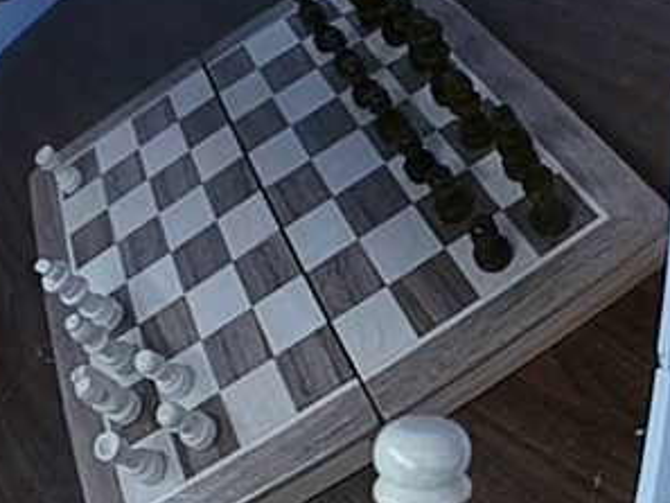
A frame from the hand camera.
Need depth of the point at (x=515, y=452) from the camera. (Unit: metres) Digits only.
0.292
What's the camera's distance to the point at (x=504, y=131) (metres)? Digits only.
0.304
Give me the depth of the point at (x=632, y=210). (Unit: metres) Digits only.
0.296
Please tell me the depth of the point at (x=418, y=37) as seen from the camera. (Unit: metres) Digits only.
0.338
Work out which of the point at (x=425, y=501) and the point at (x=314, y=316) is closer to the camera.
point at (x=425, y=501)
The point at (x=515, y=16) is how far from the camera (metres)? Digits only.
0.418
